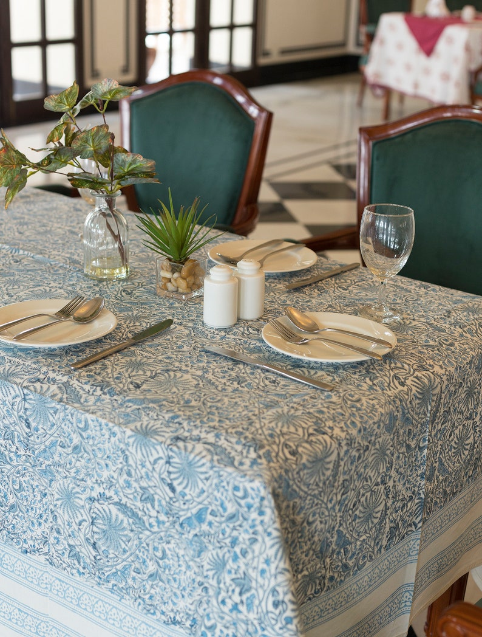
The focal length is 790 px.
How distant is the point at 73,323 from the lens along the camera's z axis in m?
1.13

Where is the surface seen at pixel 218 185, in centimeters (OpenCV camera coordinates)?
(-6, -37, 222)

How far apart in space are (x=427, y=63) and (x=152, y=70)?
2.48 meters

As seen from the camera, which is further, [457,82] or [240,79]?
[240,79]

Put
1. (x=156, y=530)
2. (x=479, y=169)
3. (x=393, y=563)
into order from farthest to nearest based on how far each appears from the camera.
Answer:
(x=479, y=169) > (x=393, y=563) > (x=156, y=530)

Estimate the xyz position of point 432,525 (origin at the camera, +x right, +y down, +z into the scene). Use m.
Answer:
(0.27, 0.29, 1.10)

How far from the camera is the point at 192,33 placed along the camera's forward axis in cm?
713

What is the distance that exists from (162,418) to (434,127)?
3.96ft

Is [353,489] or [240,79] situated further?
[240,79]

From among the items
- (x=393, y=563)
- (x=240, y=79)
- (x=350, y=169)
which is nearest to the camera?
(x=393, y=563)

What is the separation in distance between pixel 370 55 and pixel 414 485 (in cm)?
592

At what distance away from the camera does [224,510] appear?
812mm

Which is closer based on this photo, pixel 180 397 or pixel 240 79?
pixel 180 397

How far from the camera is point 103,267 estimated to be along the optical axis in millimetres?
1350

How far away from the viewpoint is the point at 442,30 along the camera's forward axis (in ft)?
19.2

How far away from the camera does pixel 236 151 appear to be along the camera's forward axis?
2174 millimetres

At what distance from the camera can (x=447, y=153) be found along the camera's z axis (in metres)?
1.81

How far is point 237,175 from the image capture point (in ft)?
7.17

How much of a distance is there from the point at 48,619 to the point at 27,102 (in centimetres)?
532

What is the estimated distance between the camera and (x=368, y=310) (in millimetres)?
1248

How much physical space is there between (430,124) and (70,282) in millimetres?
964

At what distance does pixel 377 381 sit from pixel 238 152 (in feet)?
4.24

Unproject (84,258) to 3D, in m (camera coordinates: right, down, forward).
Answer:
(-0.27, -0.10, 1.36)
